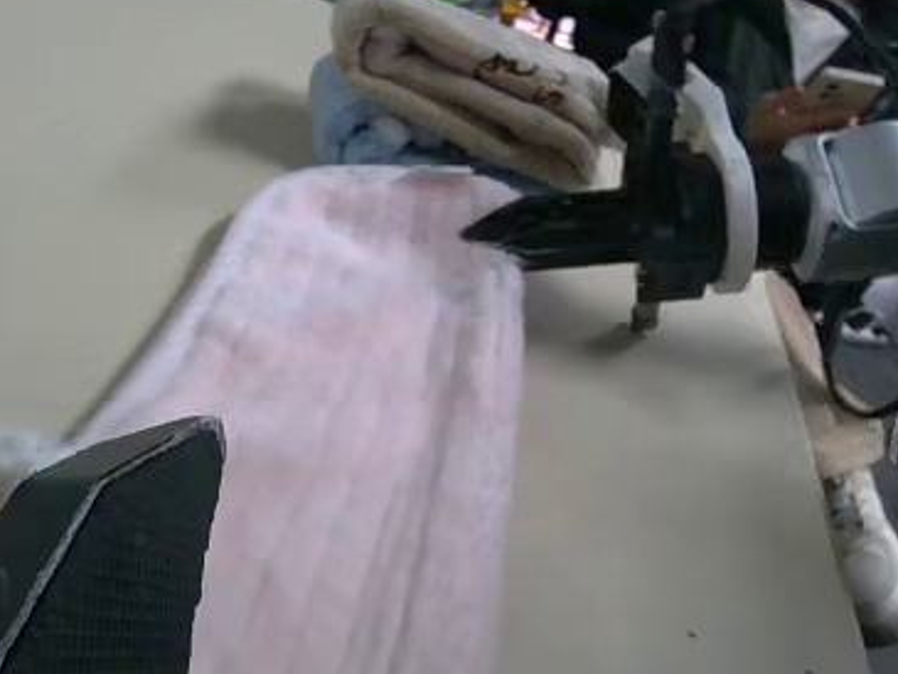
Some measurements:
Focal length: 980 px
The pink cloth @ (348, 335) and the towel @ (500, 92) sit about 19.1 cm from each other.
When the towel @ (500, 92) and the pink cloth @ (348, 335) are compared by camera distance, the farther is the towel.
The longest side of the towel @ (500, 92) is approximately 14.5 cm.
